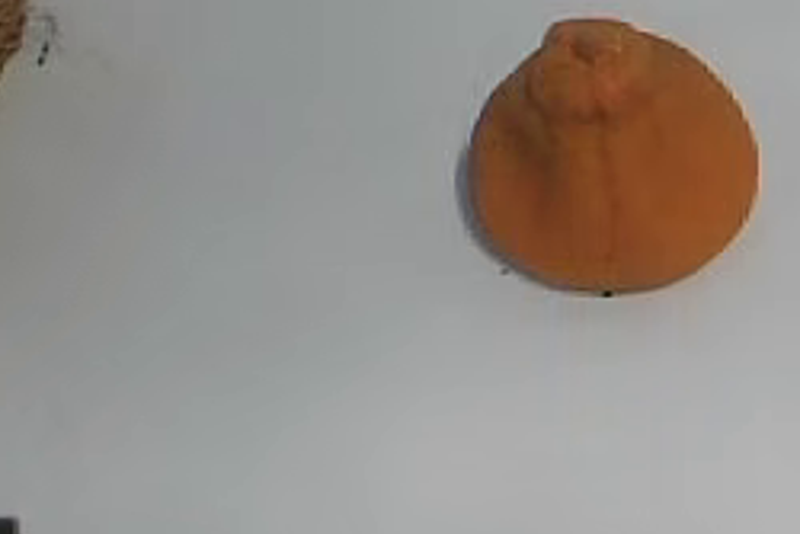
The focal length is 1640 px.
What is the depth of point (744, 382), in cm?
49.1
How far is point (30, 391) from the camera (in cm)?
51.1
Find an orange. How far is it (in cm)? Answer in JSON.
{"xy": [612, 158], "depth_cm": 49.9}
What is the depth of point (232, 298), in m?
0.531
